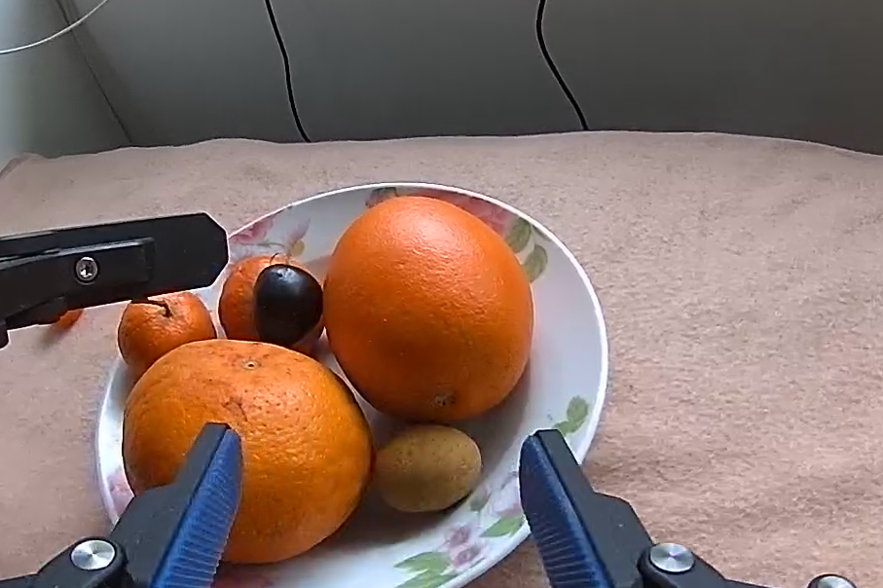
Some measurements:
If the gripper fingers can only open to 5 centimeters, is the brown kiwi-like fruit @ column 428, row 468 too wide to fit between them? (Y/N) N
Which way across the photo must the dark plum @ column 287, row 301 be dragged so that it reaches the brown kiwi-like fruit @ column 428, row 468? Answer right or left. right
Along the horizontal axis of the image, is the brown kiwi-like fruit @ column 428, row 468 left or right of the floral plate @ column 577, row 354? left
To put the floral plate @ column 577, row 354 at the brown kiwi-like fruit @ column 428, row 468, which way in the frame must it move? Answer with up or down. down
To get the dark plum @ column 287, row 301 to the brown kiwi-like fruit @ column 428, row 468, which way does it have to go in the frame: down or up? down
